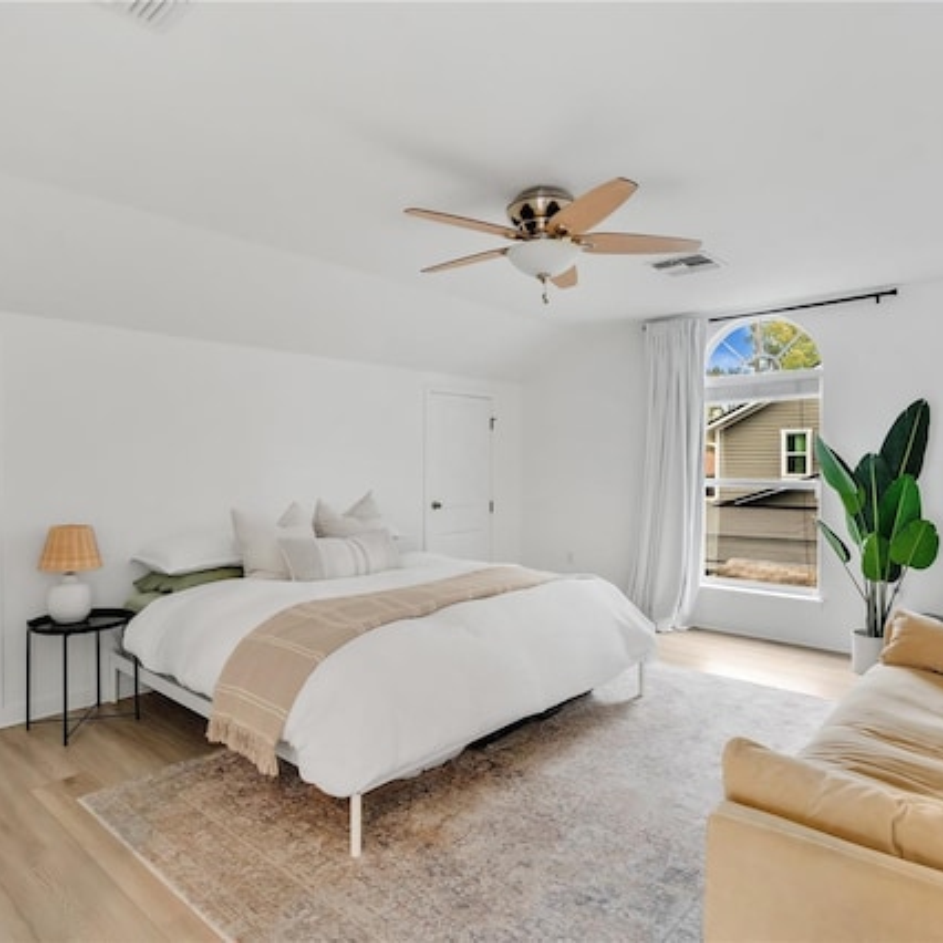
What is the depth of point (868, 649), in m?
4.215
